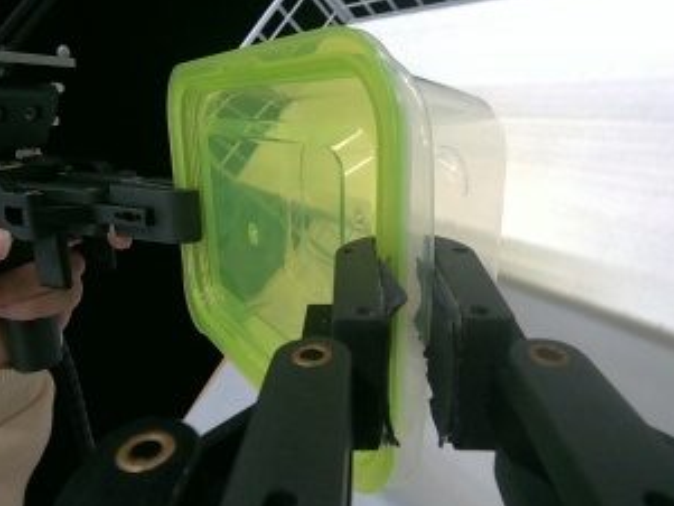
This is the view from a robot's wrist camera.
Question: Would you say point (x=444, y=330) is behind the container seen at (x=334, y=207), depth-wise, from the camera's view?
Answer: Nope

